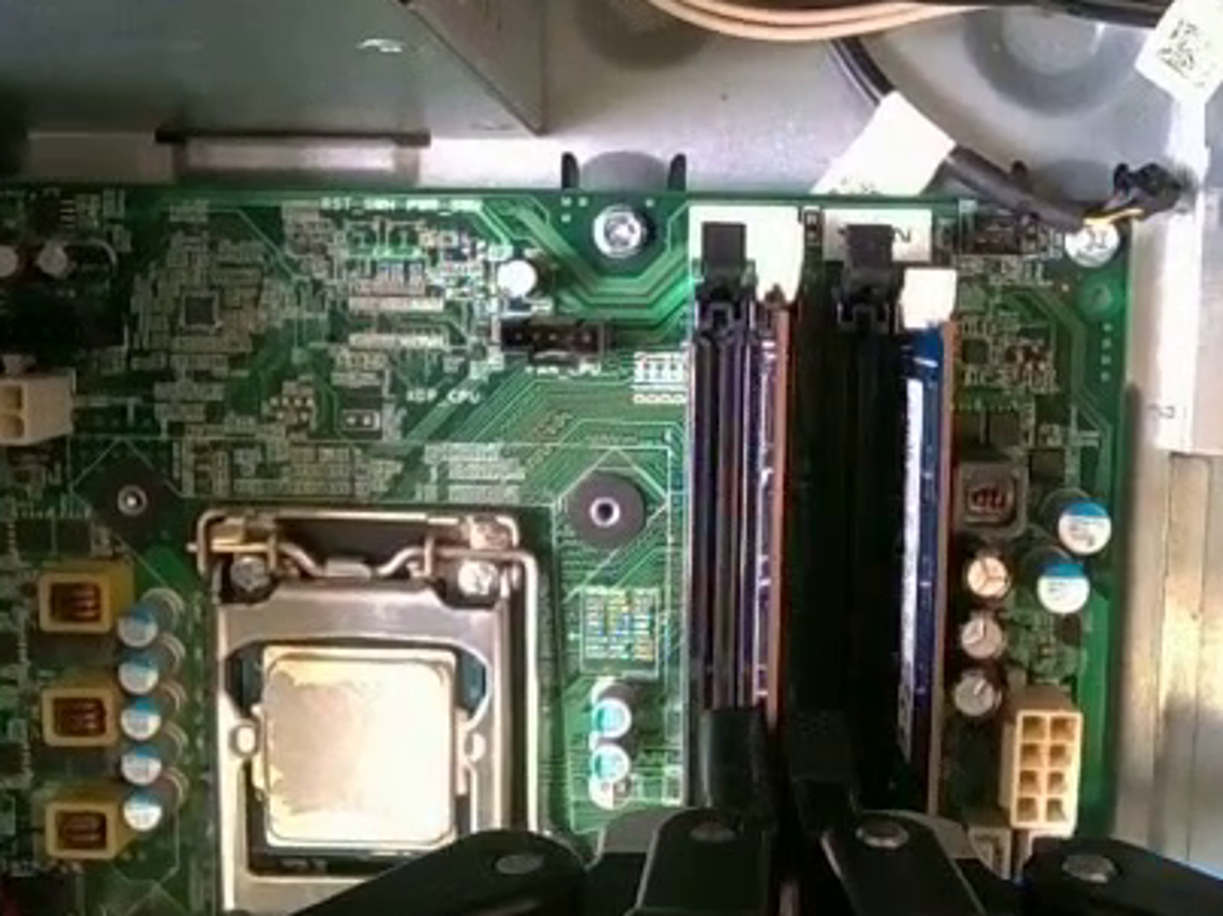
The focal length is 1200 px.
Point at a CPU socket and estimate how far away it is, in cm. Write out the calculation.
Pixel: (377, 629)
Edges: (216, 717), (537, 695)
Size in the image = √((537 - 216)² + (717 - 695)²) = 322 px
Actual size ≈ 5.0 cm
Depth = focal length × actual size / size in the image = 1200 × 5.0 / 322 = 18.6 cm
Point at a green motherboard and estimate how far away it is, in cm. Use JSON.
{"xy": [189, 553], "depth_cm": 18.9}
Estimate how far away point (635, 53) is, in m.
0.191
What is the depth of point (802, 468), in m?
0.168
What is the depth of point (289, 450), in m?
0.188
